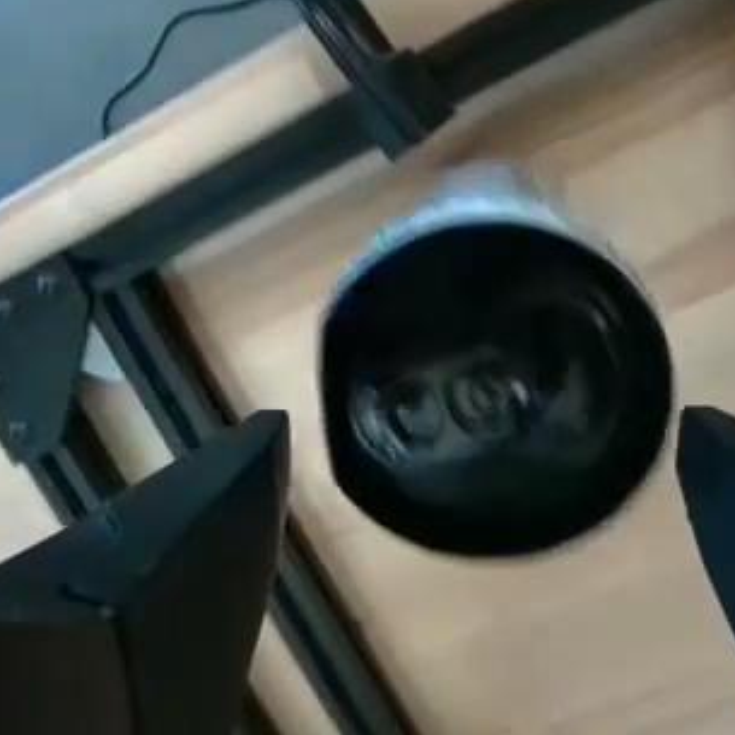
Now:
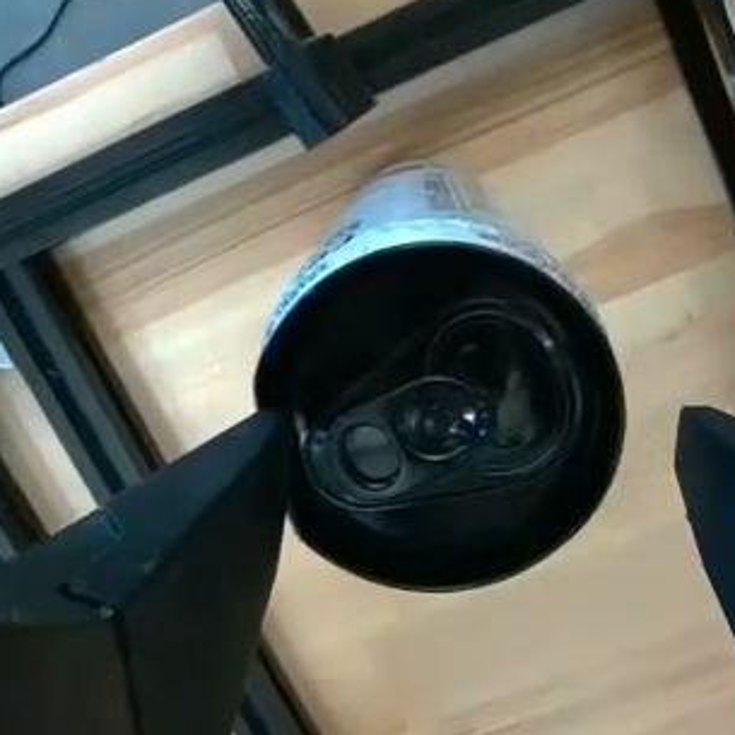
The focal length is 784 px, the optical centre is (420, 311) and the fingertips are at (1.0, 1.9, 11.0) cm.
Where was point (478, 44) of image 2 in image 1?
[554, 49]
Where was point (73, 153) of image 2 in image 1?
[172, 180]
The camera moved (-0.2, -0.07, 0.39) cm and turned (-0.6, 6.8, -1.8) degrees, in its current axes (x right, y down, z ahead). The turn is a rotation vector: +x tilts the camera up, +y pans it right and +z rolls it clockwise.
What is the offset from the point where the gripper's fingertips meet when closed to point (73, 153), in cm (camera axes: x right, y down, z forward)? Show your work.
In image 1: (172, 180)
Lens distortion: small
With the camera's turn undone = (172, 180) rotated by (0.6, -6.8, 1.8) degrees = (69, 156)
Shift in x = 69 − 73 = -4 px, too small to triangulate
Depth by eye ≈ 24.4 cm
Right of the camera = (x − centre x) × depth / focal length = (73 − 420) × 24.4 / 784 = -10.8 cm
Down from the camera = (y − centre y) × depth / focal length = (153 − 311) × 24.4 / 784 = -4.9 cm
Offset = (right, down, depth) − fingertips = (-10.8, -4.9, 24.4) − (1.0, 1.9, 11.0) = (-11.8, -6.8, 13.4) cm
Between the fingers? no
